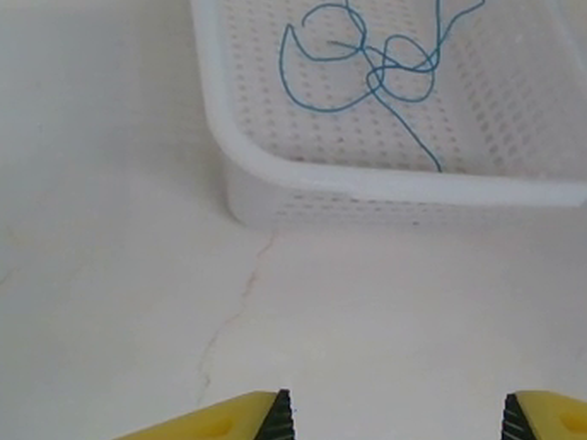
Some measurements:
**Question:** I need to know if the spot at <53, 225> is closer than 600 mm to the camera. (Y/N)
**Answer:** Y

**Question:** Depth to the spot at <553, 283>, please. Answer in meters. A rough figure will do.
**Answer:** The spot at <553, 283> sits 0.45 m from the camera.

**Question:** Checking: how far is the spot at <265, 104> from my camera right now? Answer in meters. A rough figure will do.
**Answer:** The spot at <265, 104> lies at roughly 0.45 m from the camera.

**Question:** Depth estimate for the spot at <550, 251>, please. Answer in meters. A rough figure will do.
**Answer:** Along the camera's viewing axis, the spot at <550, 251> is 0.47 m out.

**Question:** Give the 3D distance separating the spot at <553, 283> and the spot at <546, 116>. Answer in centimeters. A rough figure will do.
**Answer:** The distance of the spot at <553, 283> from the spot at <546, 116> is about 12 cm.

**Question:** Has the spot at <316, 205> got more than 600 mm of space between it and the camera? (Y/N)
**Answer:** N

